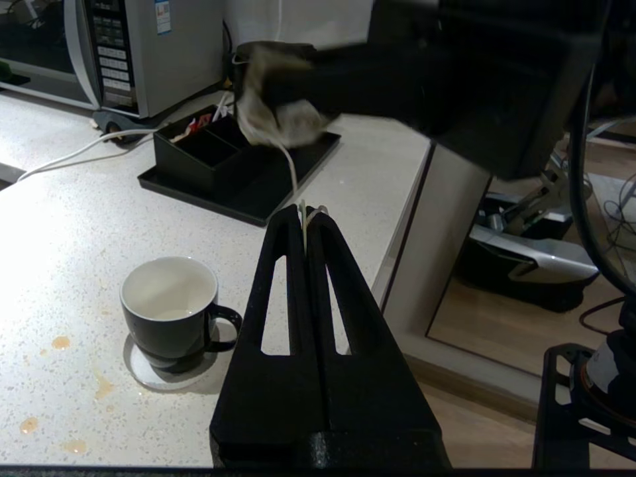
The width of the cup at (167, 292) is 0.09 m.
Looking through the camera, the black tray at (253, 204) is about 0.69 m away.
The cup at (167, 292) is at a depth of 0.41 m.
